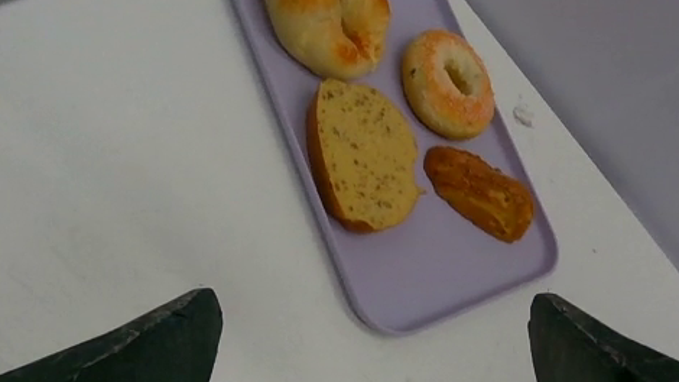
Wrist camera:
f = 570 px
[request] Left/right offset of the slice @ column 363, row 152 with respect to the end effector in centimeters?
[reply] left 1.6
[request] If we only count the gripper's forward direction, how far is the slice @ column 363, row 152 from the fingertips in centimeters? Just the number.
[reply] 20.9
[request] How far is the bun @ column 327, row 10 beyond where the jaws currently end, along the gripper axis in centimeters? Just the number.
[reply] 29.5
